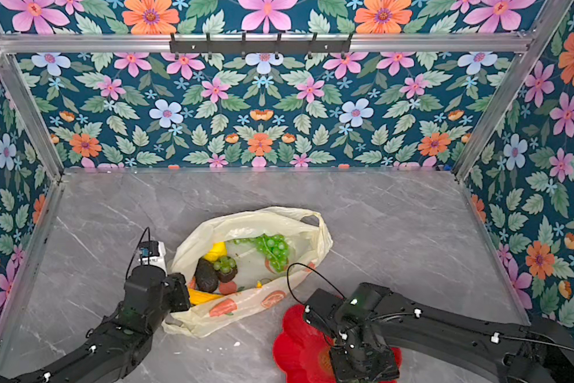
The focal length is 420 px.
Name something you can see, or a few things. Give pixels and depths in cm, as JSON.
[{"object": "black hook rail", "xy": [244, 46], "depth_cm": 93.9}]
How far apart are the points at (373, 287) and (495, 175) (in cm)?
71.0
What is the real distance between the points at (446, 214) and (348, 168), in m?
0.295
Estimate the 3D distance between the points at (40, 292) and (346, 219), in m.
0.784
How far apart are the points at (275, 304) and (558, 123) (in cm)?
71.7
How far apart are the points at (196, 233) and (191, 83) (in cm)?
38.7
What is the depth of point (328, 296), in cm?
70.9
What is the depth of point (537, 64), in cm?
97.0
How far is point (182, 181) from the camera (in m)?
1.209
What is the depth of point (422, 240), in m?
1.084
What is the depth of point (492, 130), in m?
1.125
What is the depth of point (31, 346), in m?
0.916
